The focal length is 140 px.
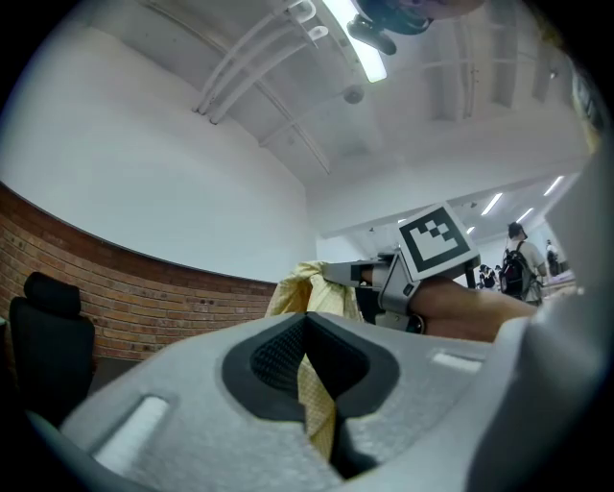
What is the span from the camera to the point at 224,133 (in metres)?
1.16

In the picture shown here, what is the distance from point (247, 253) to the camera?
1255mm

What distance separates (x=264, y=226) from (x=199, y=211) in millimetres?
666

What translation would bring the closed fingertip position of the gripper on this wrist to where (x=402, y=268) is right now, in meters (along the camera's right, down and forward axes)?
(0.094, -0.028, 0.028)

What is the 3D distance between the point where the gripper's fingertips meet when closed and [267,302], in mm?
1544

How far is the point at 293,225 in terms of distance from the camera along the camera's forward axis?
1.92 meters

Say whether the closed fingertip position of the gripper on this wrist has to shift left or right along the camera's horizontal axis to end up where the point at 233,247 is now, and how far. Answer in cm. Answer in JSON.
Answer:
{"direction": "left", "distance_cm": 62.9}

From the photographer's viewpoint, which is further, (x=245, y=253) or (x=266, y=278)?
(x=266, y=278)

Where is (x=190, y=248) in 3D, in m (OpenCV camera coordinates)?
(-0.806, 0.026, 0.840)

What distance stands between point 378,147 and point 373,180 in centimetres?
63.9

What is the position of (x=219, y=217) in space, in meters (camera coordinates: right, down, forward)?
(-0.717, -0.220, 1.064)

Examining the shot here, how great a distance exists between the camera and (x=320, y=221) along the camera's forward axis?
2.11 meters

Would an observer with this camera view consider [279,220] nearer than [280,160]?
Yes

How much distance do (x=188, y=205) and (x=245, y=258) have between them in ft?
2.06

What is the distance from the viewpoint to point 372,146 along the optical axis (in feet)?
6.08

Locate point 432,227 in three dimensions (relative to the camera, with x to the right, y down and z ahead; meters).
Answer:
(0.124, -0.017, 0.117)

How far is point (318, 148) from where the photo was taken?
1.90 metres

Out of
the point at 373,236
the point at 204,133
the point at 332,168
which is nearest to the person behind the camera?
the point at 204,133

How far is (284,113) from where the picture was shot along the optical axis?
1312 mm

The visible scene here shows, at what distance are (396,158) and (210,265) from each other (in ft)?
8.18

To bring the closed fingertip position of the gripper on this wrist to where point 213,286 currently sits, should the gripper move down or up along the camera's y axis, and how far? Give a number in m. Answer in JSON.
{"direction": "down", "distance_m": 0.290}

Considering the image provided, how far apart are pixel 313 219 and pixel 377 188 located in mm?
1018

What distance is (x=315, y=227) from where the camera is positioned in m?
2.14

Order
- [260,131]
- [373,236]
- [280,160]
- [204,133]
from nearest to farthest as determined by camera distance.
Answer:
1. [204,133]
2. [260,131]
3. [280,160]
4. [373,236]

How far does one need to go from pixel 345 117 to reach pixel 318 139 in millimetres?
491

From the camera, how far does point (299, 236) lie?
2.00 m
